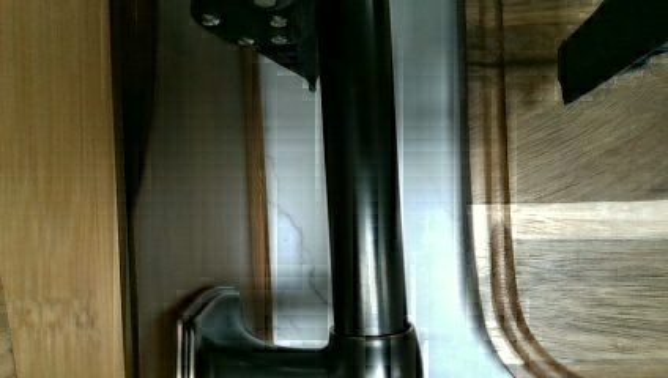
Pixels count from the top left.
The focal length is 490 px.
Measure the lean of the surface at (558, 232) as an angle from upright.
89°
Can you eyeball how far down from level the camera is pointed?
84°
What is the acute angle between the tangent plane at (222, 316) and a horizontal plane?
89°
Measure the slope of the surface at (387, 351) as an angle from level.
21°
